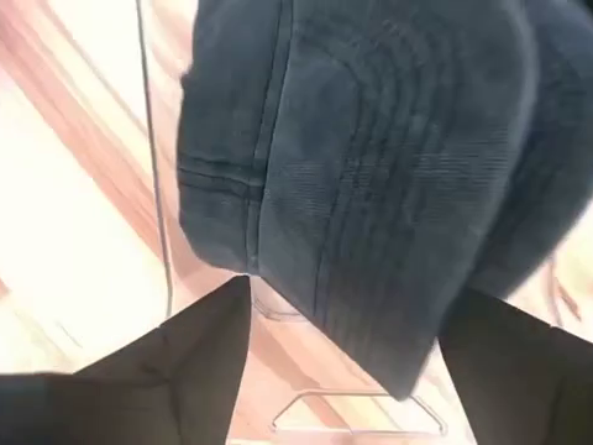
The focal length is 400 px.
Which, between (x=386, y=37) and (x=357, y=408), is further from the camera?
(x=357, y=408)

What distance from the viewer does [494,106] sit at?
0.087m

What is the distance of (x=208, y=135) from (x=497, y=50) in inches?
3.47

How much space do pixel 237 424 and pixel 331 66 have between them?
10.53 inches

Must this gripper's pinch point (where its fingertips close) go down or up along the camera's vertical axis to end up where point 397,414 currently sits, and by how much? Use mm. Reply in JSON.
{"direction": "down", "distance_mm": 113}

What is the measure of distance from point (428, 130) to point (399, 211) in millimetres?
21

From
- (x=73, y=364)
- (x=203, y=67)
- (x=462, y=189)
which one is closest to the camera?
(x=462, y=189)

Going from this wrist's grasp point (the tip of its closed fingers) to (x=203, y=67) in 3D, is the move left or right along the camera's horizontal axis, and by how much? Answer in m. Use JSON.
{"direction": "left", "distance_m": 0.044}

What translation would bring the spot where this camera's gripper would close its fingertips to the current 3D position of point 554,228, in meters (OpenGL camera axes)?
(0.062, 0.018, -0.005)

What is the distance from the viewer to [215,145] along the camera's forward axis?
13.3cm

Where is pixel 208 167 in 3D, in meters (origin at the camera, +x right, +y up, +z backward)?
(-0.030, 0.018, -0.136)

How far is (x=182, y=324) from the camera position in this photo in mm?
76

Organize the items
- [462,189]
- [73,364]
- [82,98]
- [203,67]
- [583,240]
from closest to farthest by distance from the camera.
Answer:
[462,189], [203,67], [583,240], [82,98], [73,364]

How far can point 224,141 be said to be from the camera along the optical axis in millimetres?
132

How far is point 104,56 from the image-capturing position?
258 millimetres

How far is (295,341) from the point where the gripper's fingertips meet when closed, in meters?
0.175

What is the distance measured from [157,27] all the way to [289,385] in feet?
0.820

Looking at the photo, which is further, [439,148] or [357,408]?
[357,408]

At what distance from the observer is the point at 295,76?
0.382 ft

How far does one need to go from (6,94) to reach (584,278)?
1.289 feet

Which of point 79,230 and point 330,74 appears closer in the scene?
point 330,74

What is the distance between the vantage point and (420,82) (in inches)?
3.79

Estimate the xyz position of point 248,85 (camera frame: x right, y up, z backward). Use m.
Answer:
(-0.015, 0.043, -0.126)

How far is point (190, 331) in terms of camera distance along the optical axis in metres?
0.071

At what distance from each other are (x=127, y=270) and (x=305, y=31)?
0.224 meters

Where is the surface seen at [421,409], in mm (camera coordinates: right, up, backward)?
(85, -127, -267)

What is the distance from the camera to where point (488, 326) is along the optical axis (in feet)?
0.254
